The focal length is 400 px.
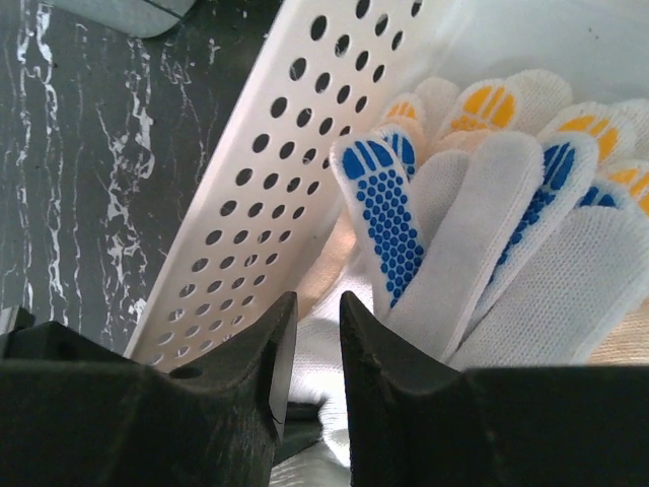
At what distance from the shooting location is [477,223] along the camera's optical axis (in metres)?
0.127

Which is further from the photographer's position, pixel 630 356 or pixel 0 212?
pixel 0 212

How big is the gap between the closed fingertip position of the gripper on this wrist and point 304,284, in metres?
0.044

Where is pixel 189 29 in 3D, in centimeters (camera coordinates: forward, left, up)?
(26.5, 9.2, 14.7)

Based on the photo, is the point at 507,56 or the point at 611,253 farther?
the point at 507,56

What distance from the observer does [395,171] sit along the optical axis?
14.5 cm

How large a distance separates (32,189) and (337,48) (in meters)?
0.376

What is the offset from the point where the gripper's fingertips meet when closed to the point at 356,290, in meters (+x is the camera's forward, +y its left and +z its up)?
(0.010, -0.015, 0.002)

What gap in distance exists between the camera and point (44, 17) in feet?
1.171

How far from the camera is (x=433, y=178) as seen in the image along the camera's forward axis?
0.147 meters

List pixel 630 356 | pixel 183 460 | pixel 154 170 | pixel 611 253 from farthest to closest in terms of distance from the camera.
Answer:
pixel 154 170
pixel 630 356
pixel 611 253
pixel 183 460

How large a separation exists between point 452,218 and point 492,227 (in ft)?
0.050

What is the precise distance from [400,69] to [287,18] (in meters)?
0.073

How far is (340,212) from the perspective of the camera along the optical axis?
0.696 feet

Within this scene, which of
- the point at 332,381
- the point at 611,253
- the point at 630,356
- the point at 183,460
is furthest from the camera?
the point at 332,381

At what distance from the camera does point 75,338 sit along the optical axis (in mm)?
131

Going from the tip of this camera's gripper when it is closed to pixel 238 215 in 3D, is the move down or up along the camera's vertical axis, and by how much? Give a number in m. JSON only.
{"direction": "up", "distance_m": 0.033}

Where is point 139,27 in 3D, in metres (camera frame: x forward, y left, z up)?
(0.267, 0.126, 0.149)

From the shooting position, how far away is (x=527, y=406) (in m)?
0.031

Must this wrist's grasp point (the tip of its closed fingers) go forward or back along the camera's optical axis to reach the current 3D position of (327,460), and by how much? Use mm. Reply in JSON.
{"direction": "forward", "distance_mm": 22}

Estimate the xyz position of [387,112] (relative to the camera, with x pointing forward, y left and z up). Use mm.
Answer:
(185, -29, 63)

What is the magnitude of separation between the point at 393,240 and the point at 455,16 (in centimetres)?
11.1

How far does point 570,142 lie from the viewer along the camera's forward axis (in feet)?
0.369

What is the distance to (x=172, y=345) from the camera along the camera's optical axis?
0.641 ft

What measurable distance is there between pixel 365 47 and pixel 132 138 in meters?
0.219

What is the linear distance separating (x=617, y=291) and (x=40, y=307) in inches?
18.35

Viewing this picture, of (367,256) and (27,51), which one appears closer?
(367,256)
